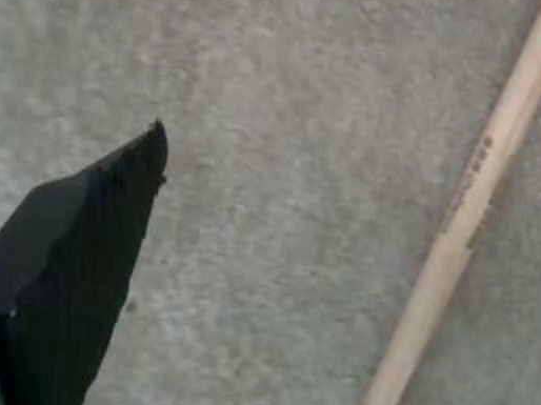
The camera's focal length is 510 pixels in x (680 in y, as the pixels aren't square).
Input: Tell which is farther away: point (226, 311) or the wooden stick @ (503, 136). Tell me briefly.
Output: I think point (226, 311).
Input: Estimate the distance between the camera and point (191, 128). Give it in inches. Tell me briefly.
Output: About 8.9 inches from the camera.
Input: Which is further off, point (513, 85) or point (115, 44)? Tell me briefly.
Output: I think point (115, 44).
Input: What distance is point (11, 24) from the camera at in inches? Tell me briefly.
Output: The camera is 10.0 inches from point (11, 24).
